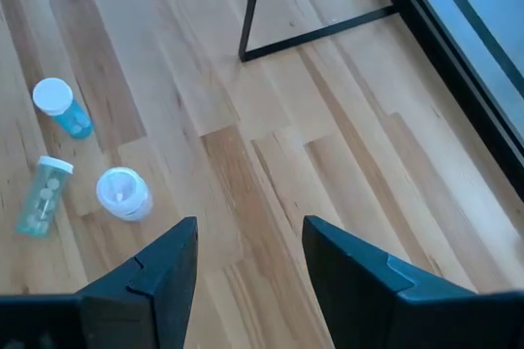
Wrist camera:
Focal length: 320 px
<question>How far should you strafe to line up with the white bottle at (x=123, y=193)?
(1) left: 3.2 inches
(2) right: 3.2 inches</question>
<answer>1</answer>
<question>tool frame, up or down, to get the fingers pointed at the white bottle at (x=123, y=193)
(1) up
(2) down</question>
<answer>2</answer>
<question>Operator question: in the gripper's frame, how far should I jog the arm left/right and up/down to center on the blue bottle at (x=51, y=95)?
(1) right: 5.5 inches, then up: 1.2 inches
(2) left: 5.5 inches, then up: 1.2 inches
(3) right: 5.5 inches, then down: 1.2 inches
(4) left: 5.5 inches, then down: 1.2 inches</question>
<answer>2</answer>
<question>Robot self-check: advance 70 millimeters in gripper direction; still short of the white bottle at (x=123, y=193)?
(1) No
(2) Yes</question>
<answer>2</answer>
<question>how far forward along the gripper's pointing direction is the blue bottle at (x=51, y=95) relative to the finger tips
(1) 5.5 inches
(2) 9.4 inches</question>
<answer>1</answer>
